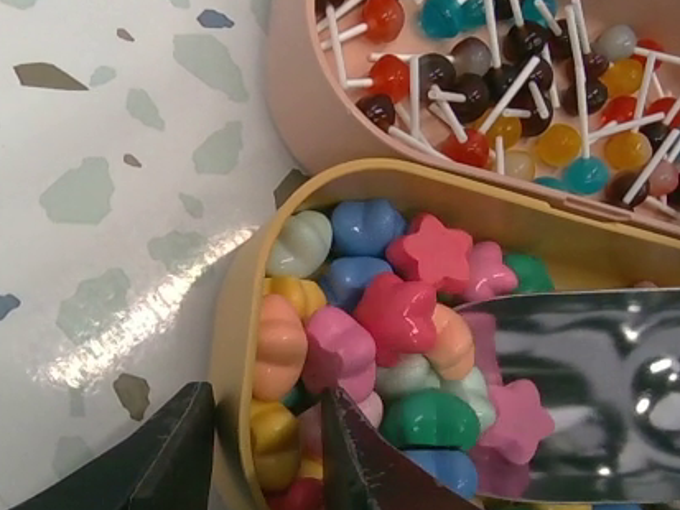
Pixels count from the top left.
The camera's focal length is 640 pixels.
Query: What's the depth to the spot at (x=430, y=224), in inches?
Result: 7.0 in
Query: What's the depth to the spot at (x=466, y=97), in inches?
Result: 8.4 in
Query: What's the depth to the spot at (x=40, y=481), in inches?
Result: 5.8 in
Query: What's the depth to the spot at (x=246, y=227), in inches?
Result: 7.4 in
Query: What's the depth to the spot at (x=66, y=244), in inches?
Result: 6.4 in
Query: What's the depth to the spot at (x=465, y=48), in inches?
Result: 8.6 in
